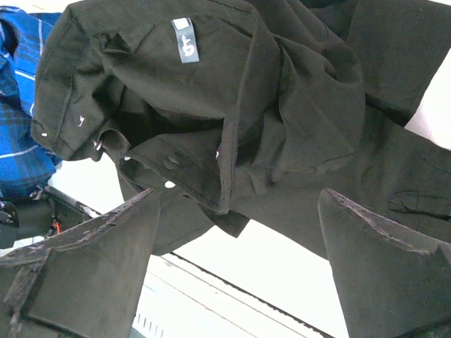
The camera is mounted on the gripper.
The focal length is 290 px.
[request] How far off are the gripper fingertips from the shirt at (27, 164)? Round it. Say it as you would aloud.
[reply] forty-four centimetres
